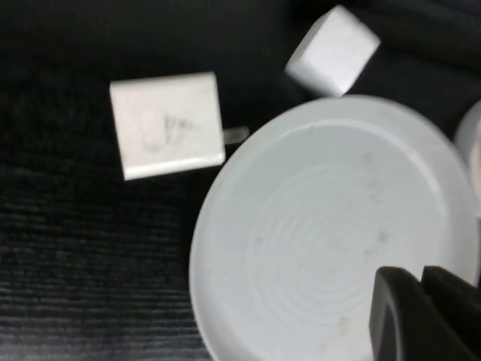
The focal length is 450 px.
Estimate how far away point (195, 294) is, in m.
0.258
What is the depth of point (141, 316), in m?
0.266
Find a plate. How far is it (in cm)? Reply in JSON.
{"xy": [348, 187], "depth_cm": 29.7}
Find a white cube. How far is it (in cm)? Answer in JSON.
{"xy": [331, 56], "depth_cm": 25.8}
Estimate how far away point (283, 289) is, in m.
0.288
